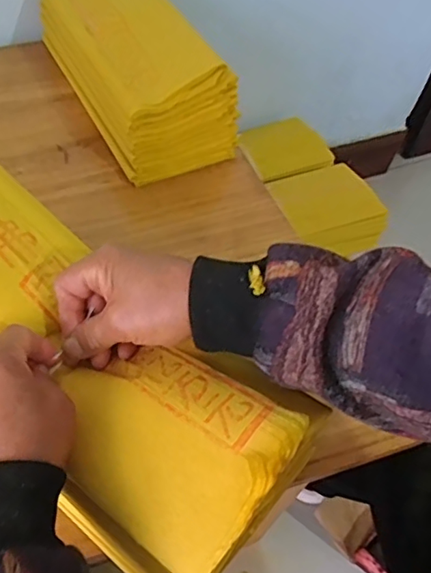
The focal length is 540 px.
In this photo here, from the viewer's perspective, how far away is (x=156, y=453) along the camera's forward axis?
298mm

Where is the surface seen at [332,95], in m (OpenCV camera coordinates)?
(0.231, -0.389, 1.190)

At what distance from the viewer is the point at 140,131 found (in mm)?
555

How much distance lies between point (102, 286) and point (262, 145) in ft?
2.327

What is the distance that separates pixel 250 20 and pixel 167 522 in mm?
1042

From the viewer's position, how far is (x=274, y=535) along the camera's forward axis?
0.819 metres

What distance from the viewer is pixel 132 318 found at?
0.317 meters

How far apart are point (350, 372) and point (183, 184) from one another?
35.1 cm

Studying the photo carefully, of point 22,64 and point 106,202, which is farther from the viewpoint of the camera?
point 22,64

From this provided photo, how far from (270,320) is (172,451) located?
9.0 cm

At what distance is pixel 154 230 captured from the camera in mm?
555

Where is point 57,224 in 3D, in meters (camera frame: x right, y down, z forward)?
(-0.123, -0.047, 0.410)

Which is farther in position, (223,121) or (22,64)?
(22,64)

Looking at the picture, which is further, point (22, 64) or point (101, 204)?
point (22, 64)

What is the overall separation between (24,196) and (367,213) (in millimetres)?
601

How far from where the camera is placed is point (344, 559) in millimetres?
816

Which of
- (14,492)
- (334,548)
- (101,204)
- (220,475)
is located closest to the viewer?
(14,492)

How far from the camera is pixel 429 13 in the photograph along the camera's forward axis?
1.074 metres

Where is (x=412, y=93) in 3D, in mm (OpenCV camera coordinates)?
(389, -385, 1198)

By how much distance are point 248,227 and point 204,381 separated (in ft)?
0.867

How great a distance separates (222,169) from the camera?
0.623 m

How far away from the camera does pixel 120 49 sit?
58.8 centimetres

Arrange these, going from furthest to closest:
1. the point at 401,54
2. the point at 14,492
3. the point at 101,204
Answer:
the point at 401,54
the point at 101,204
the point at 14,492
